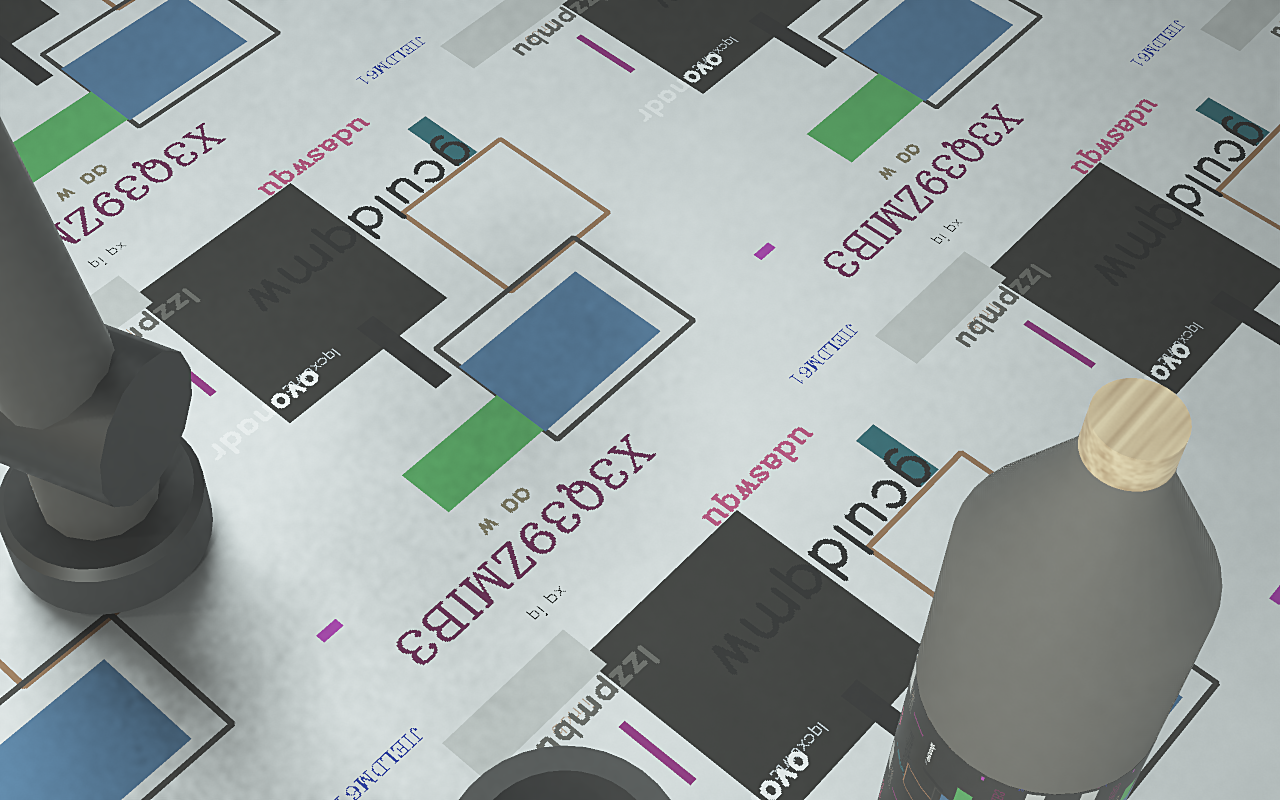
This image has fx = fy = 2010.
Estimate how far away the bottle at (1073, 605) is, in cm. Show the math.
Physical size: about 8.5 cm
Opposite edges: (941, 569), (1204, 642)
Size in pixels = sqrt((1204 - 941)^2 + (642 - 569)^2) = 273 px
Depth = focal length * physical size / size in pixels = 2010 * 8.5 / 273 = 62.6 cm
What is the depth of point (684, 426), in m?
0.968
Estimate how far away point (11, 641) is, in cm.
88.7
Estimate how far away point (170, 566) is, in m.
0.888
